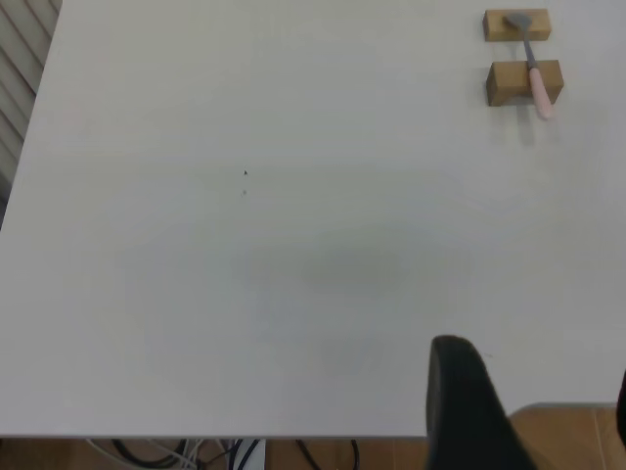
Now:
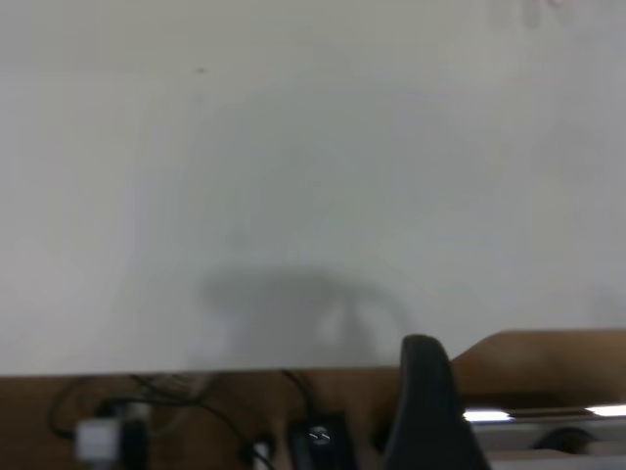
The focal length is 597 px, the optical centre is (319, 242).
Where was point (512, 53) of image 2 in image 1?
[517, 163]
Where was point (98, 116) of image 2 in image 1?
[163, 206]
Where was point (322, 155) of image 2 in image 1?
[354, 238]
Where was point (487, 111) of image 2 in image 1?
[500, 206]
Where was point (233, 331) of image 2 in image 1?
[265, 395]
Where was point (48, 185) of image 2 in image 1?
[111, 260]
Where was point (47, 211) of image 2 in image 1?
[106, 281]
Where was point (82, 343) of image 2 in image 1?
[119, 403]
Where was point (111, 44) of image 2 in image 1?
[180, 154]
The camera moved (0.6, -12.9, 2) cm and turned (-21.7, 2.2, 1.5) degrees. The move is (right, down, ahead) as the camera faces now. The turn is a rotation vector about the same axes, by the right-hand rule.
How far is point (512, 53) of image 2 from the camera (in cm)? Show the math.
Match in image 1: (517, 163)
Lens distortion: small
With the camera's turn undone = (517, 163) rotated by (21.7, -2.2, -1.5) degrees = (511, -95)
Parallax in y = -95 - 53 = -148 px
Pixels from centre = -95 - 242 = -337 px
Depth = (focal length · move down - pixels from centre · move ahead) / parallax = (597 · (-12.9) - (-337) · 2) / (-148) = (-7701.3 - (-674)) / (-148) = -7027.3 / (-148) = 47.5 cm
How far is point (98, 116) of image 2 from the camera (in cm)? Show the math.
Match in image 1: (163, 206)
Lens distortion: small
With the camera's turn undone = (163, 206) rotated by (21.7, -2.2, -1.5) degrees = (116, -35)
Parallax in y = -35 - 116 = -151 px
Pixels from centre = -35 - 242 = -277 px
Depth = (focal length · move down - pixels from centre · move ahead) / parallax = (597 · (-12.9) - (-277) · 2) / (-151) = (-7701.3 - (-554)) / (-151) = -7147.3 / (-151) = 47.3 cm
